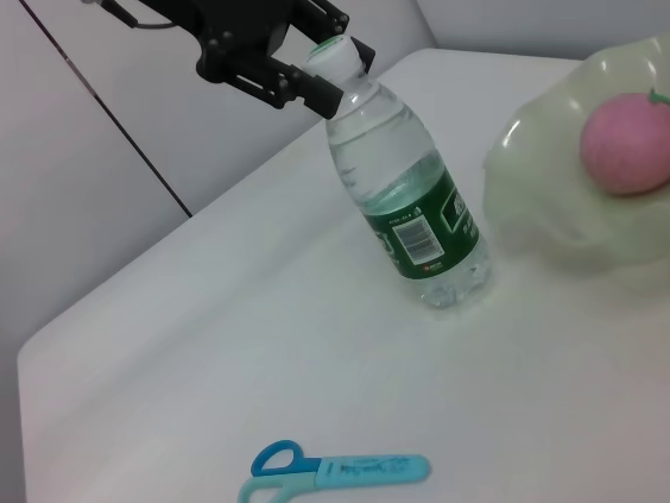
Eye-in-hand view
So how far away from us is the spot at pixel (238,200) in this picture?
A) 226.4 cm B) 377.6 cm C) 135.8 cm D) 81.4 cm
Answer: D) 81.4 cm
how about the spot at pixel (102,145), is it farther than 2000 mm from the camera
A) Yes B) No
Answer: B) No
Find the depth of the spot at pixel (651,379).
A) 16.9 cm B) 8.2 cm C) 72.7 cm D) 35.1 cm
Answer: D) 35.1 cm
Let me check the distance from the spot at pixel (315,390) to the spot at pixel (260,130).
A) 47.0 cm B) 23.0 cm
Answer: A) 47.0 cm
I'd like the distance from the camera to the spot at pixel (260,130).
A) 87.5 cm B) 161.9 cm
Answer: A) 87.5 cm
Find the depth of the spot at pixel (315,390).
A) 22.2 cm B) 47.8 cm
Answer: B) 47.8 cm
